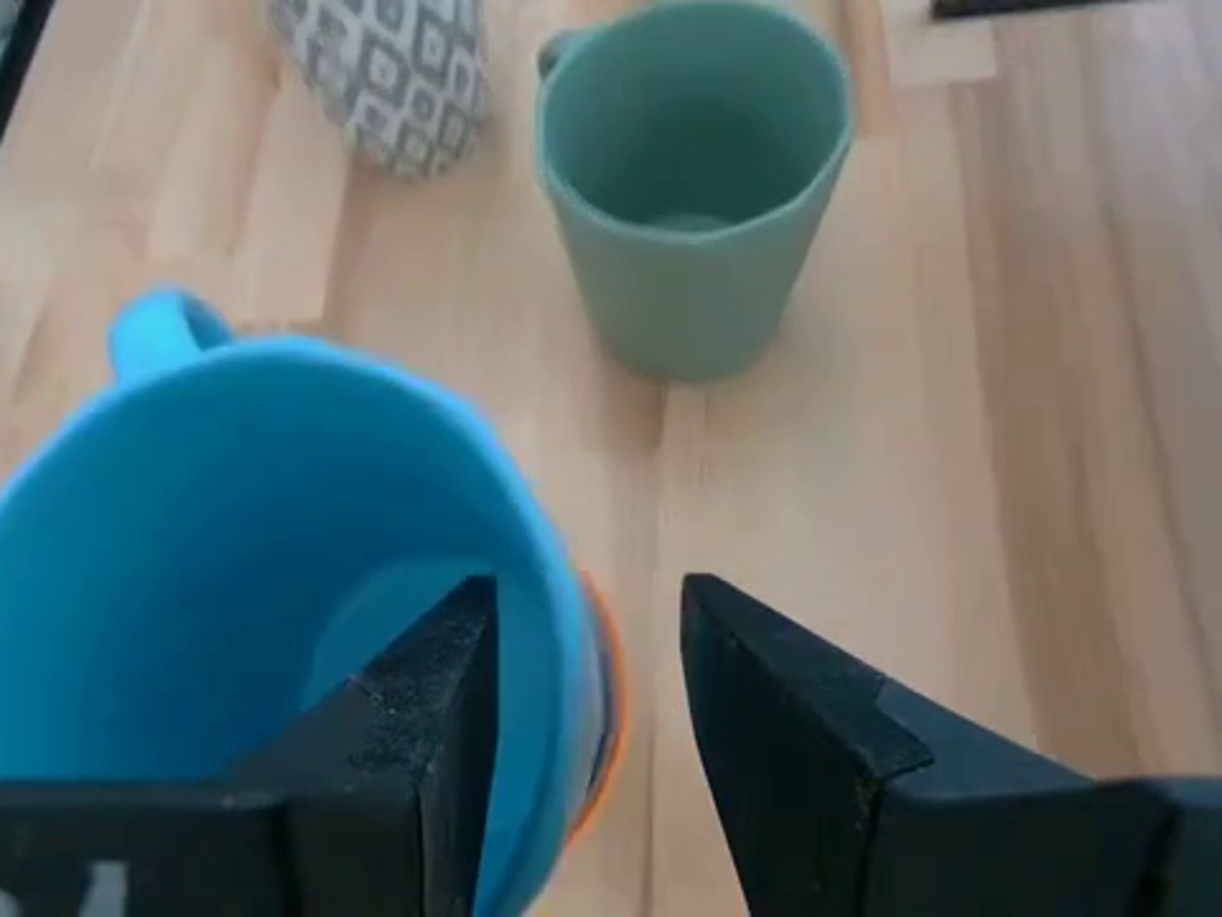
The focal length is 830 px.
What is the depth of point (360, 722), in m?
0.07
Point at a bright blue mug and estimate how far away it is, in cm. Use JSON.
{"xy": [276, 492], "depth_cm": 13.8}
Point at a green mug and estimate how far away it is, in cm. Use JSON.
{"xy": [693, 98], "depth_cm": 27.1}
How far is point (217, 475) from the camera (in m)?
0.13
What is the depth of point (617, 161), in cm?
28.5
